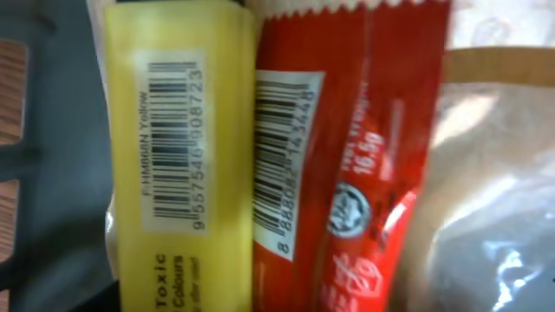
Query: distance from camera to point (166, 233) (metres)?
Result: 0.056
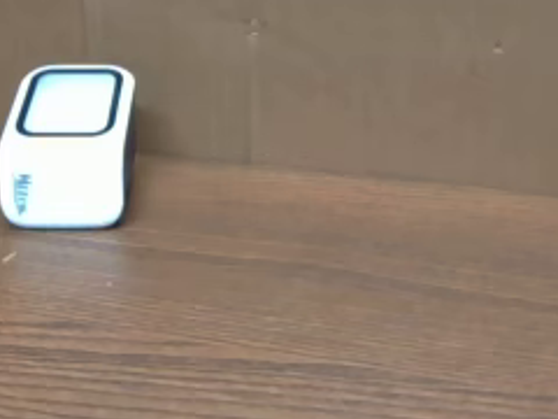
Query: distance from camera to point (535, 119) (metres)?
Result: 0.585
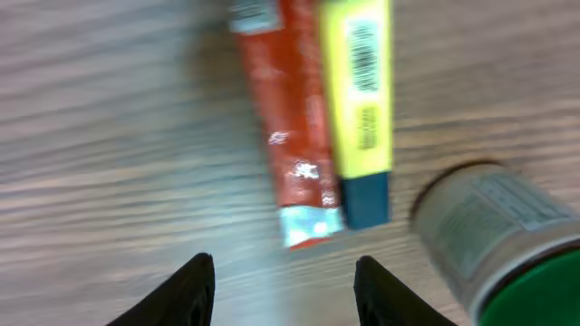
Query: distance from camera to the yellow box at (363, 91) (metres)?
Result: 0.114
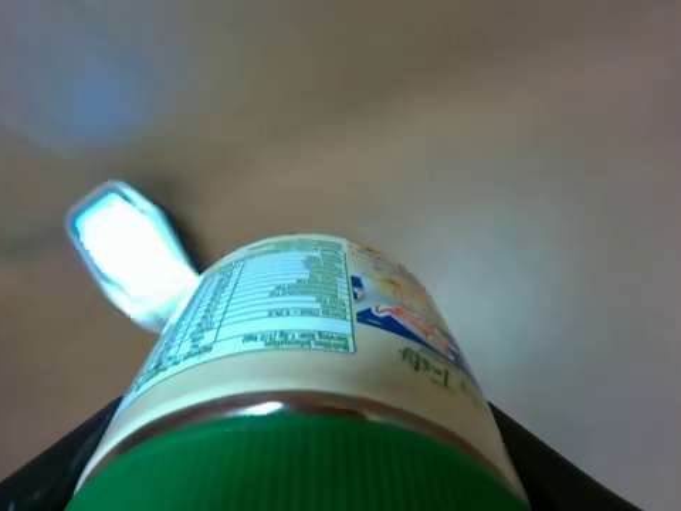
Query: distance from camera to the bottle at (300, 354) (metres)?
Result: 0.068
